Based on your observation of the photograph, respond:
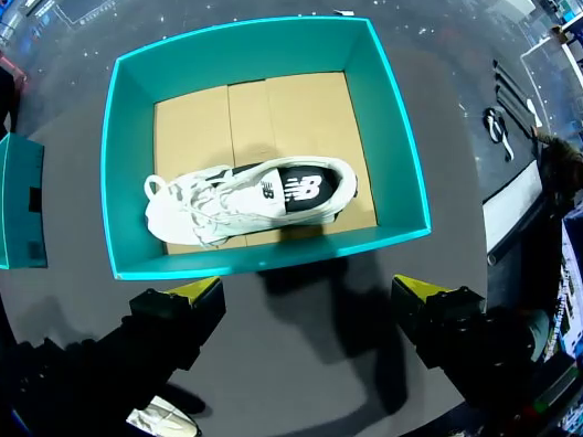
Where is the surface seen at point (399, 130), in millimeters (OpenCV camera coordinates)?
(128, -103, 244)

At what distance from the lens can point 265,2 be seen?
39.44 inches

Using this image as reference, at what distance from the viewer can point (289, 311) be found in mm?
359

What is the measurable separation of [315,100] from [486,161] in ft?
5.207

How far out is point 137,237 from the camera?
10.71 inches

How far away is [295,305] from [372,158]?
261 millimetres

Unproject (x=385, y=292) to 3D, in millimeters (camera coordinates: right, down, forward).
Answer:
(160, 132, 369)

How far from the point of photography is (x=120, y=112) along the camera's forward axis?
237 millimetres

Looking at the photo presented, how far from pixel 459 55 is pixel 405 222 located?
80.70 inches

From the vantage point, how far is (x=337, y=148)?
363 millimetres

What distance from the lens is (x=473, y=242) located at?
383 millimetres

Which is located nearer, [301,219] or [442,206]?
[301,219]

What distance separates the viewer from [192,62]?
0.268 meters

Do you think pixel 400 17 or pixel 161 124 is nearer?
pixel 161 124

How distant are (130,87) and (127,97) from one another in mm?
23

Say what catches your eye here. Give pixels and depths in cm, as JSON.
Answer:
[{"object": "shoe", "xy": [246, 193], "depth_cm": 26.4}]

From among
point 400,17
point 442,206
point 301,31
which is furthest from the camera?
point 400,17

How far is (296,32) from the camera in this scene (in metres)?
0.248
